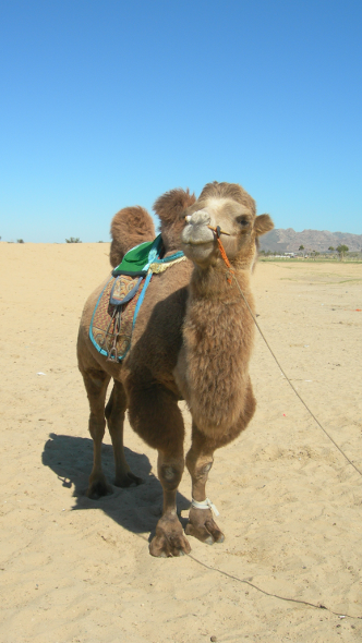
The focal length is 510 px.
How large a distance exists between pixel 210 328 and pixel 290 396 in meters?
4.62

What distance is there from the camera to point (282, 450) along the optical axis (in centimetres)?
533

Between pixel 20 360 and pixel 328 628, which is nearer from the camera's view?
pixel 328 628

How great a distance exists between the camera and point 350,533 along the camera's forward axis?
3708mm

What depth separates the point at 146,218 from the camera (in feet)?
16.3

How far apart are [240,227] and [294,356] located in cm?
719

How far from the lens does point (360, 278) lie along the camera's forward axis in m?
34.4

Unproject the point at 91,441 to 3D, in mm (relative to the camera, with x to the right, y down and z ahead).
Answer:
(-1037, 1388, 5899)

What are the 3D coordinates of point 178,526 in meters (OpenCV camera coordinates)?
(-0.02, 1.44, 3.58)

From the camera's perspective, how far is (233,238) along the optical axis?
9.82 ft

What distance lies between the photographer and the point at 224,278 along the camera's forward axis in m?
3.00

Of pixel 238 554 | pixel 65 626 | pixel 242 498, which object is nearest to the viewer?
pixel 65 626

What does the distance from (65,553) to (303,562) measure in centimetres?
158

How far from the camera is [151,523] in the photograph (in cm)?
402

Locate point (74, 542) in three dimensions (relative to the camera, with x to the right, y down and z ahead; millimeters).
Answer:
(-745, 1548, 3587)

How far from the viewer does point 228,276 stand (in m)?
3.02

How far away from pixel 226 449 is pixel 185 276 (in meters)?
2.52

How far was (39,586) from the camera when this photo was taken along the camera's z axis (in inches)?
119

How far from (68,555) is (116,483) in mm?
1481

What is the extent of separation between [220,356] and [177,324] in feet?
1.72

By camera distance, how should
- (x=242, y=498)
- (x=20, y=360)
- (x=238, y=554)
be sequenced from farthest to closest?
(x=20, y=360) → (x=242, y=498) → (x=238, y=554)

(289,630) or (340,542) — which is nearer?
(289,630)

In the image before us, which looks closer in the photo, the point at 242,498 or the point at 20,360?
the point at 242,498
